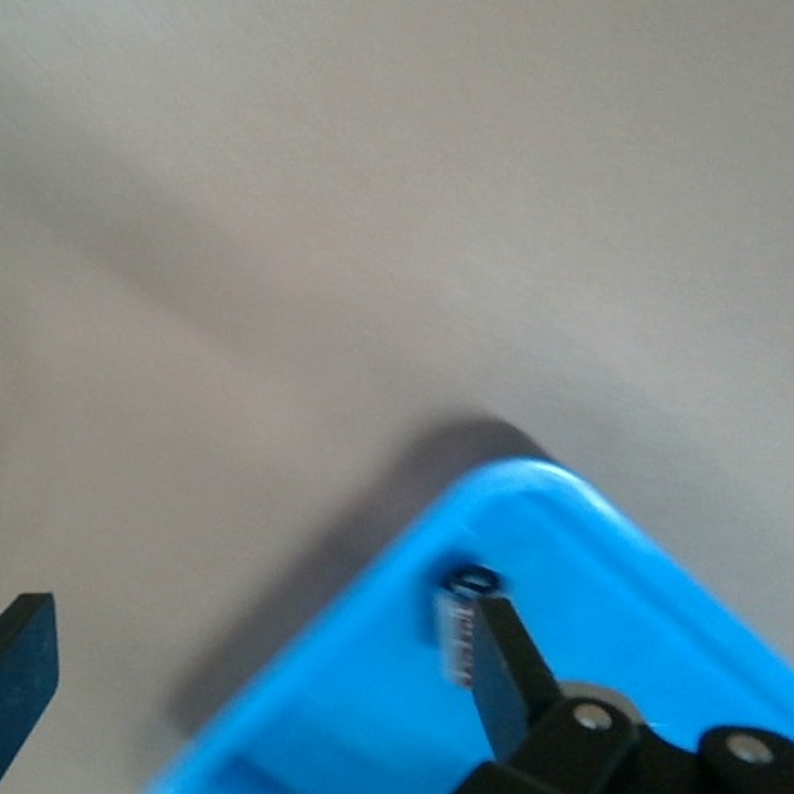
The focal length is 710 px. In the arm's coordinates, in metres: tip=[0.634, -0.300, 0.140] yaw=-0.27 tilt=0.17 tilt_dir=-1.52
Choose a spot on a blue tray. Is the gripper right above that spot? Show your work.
Blue tray: pixel (353, 714)
Going straight down, the gripper lands at: (266, 431)
Error right in the image: about 0.037 m
Error up in the image: about -0.146 m
Image right, in the arm's axes = (cos(yaw), sin(yaw)) = (cos(-0.27), sin(-0.27)) = (0.964, -0.267)
Image up, in the arm's axes = (-sin(yaw), cos(yaw)) = (0.267, 0.964)
Move = error right * image right + error up * image up = 0.037 * (0.964, -0.267) + (-0.146) * (0.267, 0.964) = (-0.003, -0.151) m
New position = tip + move = (0.634, -0.300) + (-0.003, -0.151) = (0.631, -0.451) m
Length of the move = sqrt((-0.003)^2 + (-0.151)^2) = 0.151 m
Lined up (within 0.02 m)? 0.151 >= 0.02, so no
